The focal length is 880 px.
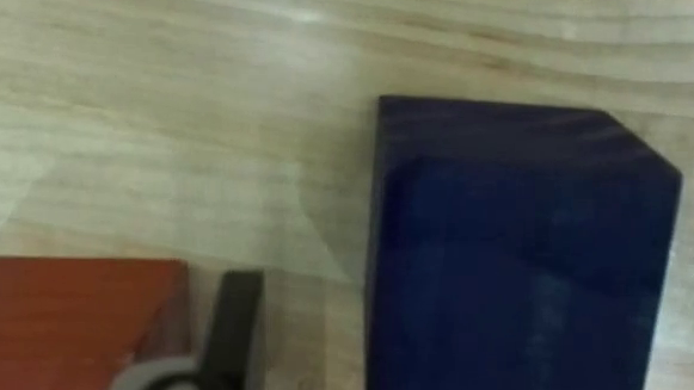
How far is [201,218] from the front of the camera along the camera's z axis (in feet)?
0.660

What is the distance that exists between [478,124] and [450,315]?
40 millimetres

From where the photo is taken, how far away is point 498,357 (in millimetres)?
156

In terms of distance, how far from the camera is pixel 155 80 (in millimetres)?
192

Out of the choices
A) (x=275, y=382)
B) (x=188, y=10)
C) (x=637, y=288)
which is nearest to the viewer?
(x=637, y=288)

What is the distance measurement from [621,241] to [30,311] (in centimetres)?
11.3

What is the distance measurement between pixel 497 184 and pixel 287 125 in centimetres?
6.2

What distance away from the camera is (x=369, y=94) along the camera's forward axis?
191 mm

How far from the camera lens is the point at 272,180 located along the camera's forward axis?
0.198 metres

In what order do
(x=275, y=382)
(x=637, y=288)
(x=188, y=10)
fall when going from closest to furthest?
(x=637, y=288) → (x=188, y=10) → (x=275, y=382)

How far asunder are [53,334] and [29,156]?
0.168 ft

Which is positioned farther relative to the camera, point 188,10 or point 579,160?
point 188,10

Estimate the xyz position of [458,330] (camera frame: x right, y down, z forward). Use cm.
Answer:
(2.0, 2.4, 15.5)

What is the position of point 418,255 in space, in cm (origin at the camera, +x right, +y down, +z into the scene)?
(1.2, 1.1, 15.1)

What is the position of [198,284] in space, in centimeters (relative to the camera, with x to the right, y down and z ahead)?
(-3.5, 2.1, 20.6)

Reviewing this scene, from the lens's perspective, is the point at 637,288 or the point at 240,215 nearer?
the point at 637,288

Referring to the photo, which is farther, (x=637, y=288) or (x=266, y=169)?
(x=266, y=169)

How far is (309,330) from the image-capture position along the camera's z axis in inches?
8.22

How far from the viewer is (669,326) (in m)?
0.205

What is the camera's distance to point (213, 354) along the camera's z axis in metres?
0.124

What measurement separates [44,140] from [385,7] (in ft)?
0.267

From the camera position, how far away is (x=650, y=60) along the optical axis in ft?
0.614

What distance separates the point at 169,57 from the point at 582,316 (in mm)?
102
